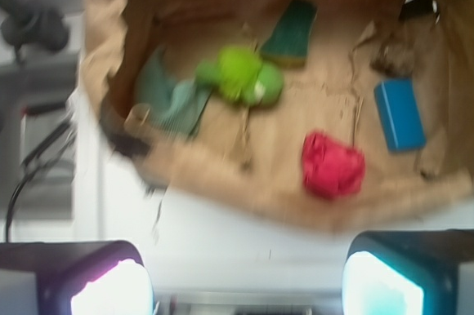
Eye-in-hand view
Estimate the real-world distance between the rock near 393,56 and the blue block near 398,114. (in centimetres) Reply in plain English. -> Taking depth into account, the rock near 393,56 and the blue block near 398,114 are 5 centimetres apart.
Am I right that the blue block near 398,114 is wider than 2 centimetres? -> yes
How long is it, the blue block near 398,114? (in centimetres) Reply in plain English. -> In the real world, the longest dimension of the blue block near 398,114 is about 6 centimetres.
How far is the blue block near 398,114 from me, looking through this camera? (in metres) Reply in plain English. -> The depth of the blue block near 398,114 is 0.23 metres.
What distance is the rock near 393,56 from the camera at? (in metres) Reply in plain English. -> The distance between the lens and the rock near 393,56 is 0.22 metres.
